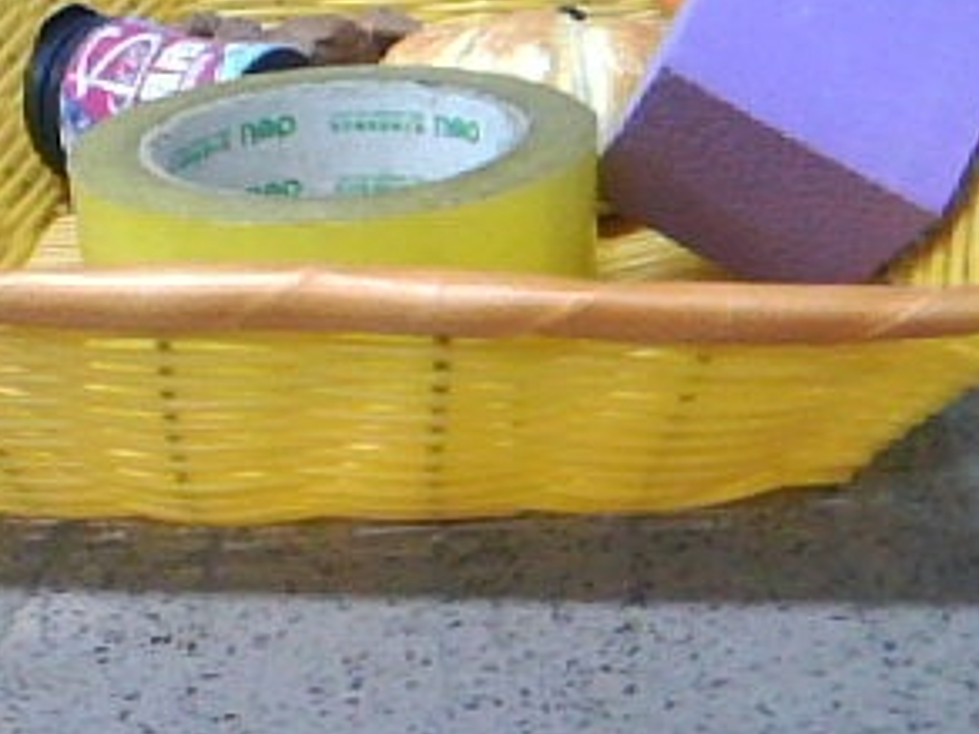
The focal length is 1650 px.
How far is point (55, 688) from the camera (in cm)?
27.8
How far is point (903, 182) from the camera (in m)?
0.310
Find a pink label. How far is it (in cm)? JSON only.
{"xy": [159, 58], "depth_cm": 44.2}
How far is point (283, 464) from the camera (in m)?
0.300
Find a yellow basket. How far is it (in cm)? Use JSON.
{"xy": [290, 393], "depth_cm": 28.2}
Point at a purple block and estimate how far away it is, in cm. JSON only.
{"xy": [823, 58], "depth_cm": 31.4}
